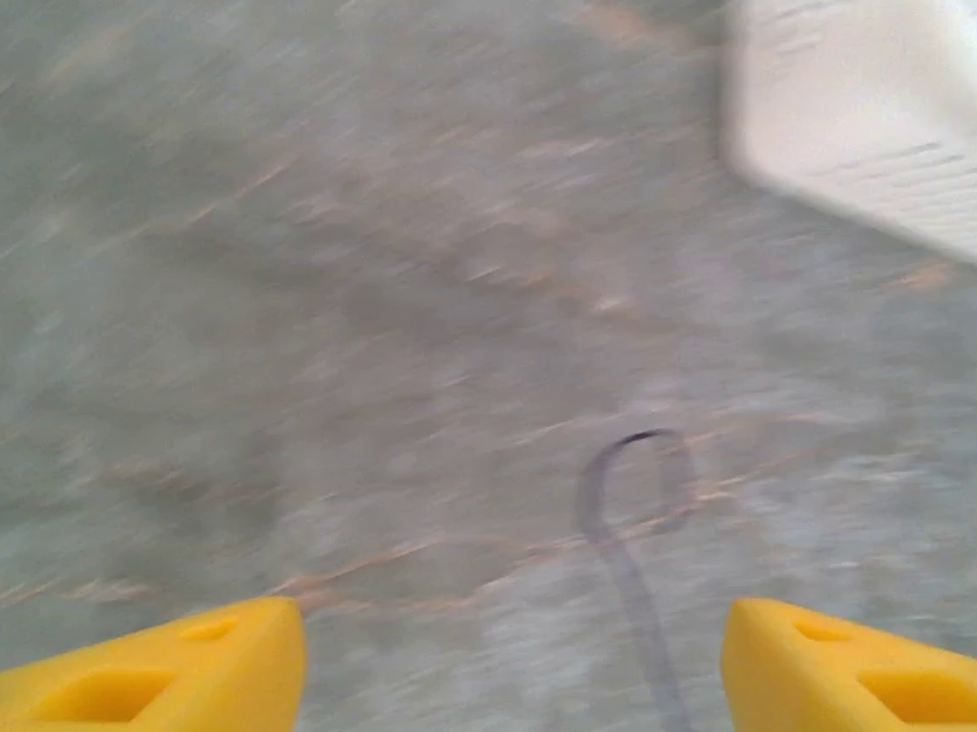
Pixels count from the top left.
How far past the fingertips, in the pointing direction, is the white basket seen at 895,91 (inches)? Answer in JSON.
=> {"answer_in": 4.3}
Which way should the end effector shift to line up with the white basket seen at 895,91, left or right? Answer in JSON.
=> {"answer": "right"}
